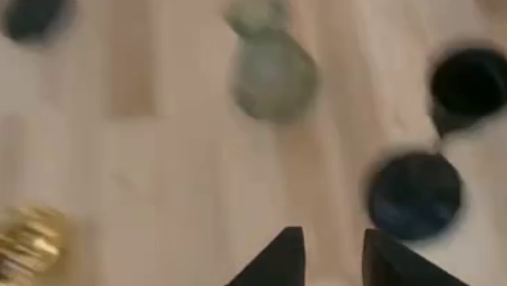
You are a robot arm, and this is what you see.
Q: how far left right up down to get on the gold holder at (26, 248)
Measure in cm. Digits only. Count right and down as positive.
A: -20.1, +11.2
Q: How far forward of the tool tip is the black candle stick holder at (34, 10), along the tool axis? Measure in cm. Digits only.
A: 32.8
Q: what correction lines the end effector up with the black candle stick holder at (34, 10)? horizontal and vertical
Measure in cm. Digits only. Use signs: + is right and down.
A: -23.7, -4.5
